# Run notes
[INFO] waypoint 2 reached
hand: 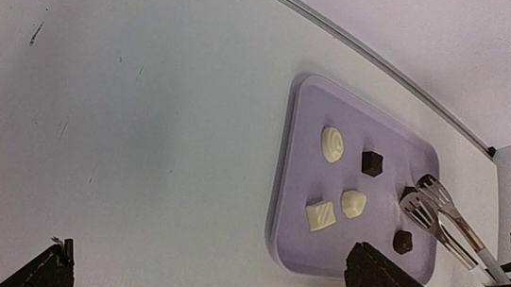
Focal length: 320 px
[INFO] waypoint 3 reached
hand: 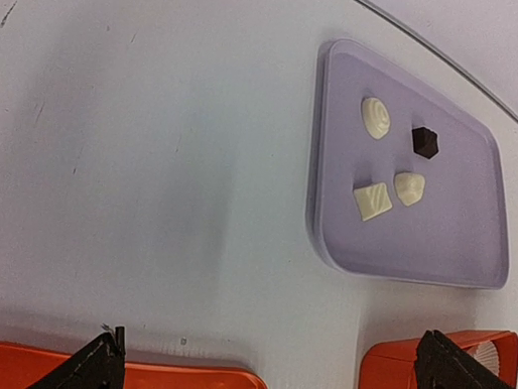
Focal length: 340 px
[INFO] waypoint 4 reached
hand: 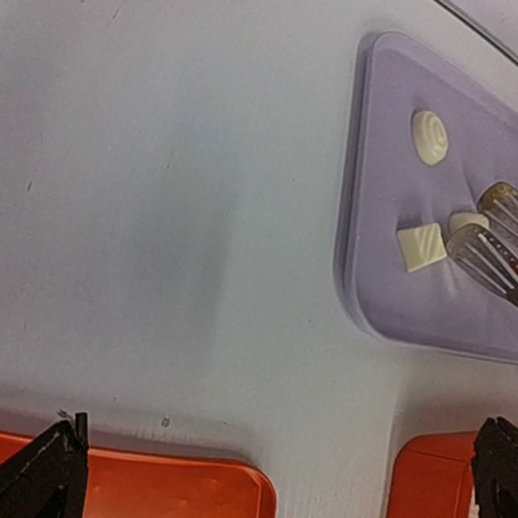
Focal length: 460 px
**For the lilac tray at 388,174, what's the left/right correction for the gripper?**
About 6.8 cm right, I think.

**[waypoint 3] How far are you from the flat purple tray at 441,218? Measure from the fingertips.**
That's about 29.4 cm.

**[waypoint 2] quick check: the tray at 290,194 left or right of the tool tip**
Looks like right.

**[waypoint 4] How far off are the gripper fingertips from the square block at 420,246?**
19.9 cm.

